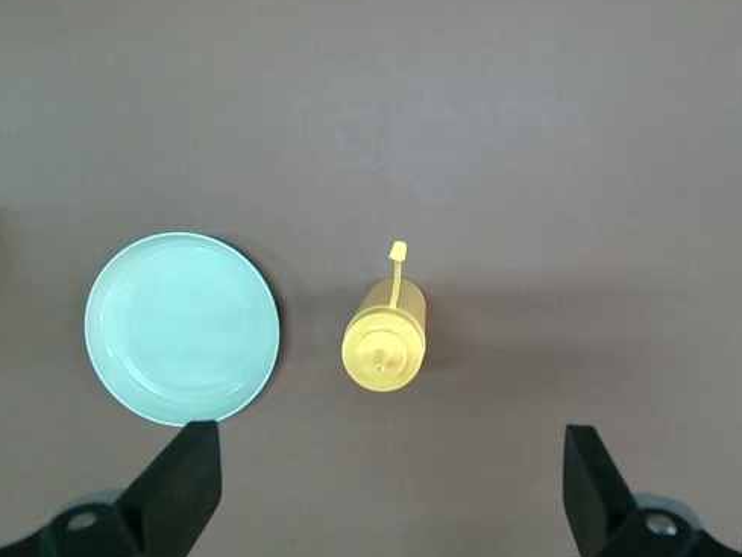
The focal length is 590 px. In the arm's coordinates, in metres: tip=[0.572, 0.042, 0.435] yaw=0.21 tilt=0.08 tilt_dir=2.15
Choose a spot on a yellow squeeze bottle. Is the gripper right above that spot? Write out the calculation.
Yellow squeeze bottle: pixel (383, 348)
Where the gripper would land: (434, 267)
Error right in the image ≈ -0.035 m
Error up in the image ≈ -0.041 m
Image right, in the arm's axes = (cos(yaw), sin(yaw)) = (cos(0.21), sin(0.21)) = (0.978, 0.208)
Image up, in the arm's axes = (-sin(yaw), cos(yaw)) = (-0.208, 0.978)
Move = error right × image right + error up × image up = -0.035 × (0.978, 0.208) + (-0.041) × (-0.208, 0.978) = (-0.026, -0.047) m
New position = tip + move = (0.572, 0.042) + (-0.026, -0.047) = (0.546, -0.005) m
Distance to move = √((-0.026)² + (-0.047)²) = 0.054 m
Lined up (within 0.02 m)? 0.054 ≥ 0.02, so no
